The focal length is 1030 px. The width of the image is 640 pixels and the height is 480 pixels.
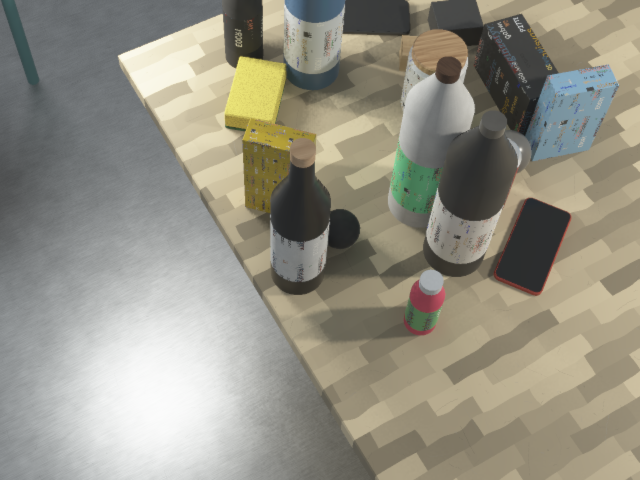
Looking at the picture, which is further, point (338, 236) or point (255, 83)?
point (255, 83)

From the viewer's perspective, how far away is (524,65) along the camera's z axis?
1.512 m

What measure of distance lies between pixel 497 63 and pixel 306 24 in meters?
0.300

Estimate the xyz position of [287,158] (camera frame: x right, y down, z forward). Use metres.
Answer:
(-0.043, -0.107, 1.352)

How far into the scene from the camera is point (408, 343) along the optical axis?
54.89 inches

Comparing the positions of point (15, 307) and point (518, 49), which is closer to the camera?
point (518, 49)

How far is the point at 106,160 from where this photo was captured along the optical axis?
93.75 inches

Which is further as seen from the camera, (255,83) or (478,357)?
(255,83)

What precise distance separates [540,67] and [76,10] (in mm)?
1474

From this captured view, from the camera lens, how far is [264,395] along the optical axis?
2114mm

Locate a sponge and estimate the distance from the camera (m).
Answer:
[255,93], 1.546 m

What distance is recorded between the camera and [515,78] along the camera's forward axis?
150.5 centimetres

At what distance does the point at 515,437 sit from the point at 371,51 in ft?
2.160

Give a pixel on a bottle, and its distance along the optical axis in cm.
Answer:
(425,303), 132.3 cm

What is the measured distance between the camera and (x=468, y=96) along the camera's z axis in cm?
128.6

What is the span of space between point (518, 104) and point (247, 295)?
0.894 meters

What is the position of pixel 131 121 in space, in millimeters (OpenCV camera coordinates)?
(-447, -281, 2438)

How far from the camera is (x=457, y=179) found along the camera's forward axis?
1.253 meters

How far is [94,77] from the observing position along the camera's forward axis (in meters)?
2.498
